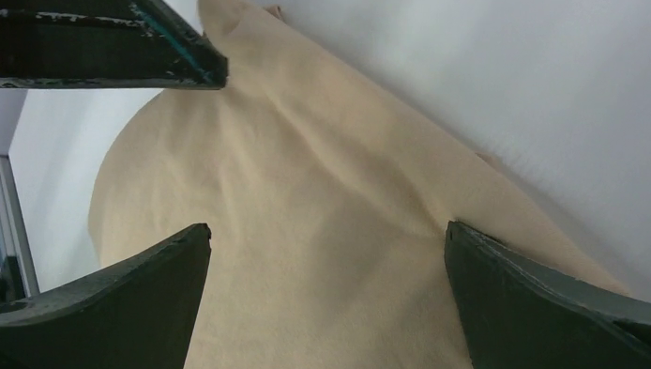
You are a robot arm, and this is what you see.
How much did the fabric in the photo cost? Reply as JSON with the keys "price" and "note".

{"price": null, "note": "The photo doesn't show what the fabric cost, so I can't tell."}

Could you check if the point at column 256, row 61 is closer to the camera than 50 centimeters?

Yes

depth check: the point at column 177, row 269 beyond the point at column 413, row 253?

No

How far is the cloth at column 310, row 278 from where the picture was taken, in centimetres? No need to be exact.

The distance from the camera to the cloth at column 310, row 278 is 18 centimeters.

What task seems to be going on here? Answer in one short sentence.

The gripper seems to be handling a piece of fabric, perhaps to fold or move it.

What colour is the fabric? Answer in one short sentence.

The fabric is beige.

